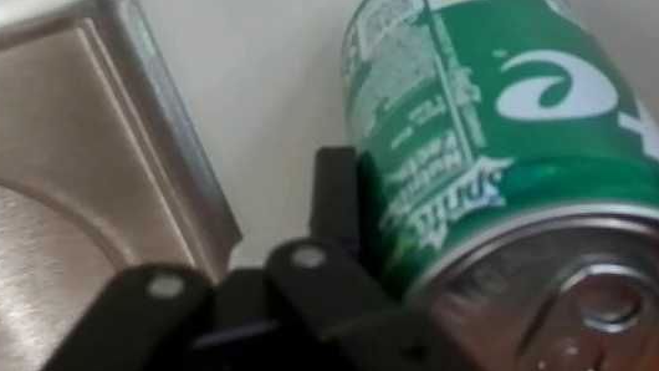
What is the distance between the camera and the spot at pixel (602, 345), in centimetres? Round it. 14 centimetres
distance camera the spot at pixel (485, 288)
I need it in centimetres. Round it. 13 centimetres
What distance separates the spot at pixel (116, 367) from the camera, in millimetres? 105 millimetres
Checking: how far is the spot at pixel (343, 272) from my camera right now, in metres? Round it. 0.12 metres
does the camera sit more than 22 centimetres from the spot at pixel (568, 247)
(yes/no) No
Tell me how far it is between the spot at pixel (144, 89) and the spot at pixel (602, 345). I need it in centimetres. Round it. 12 centimetres
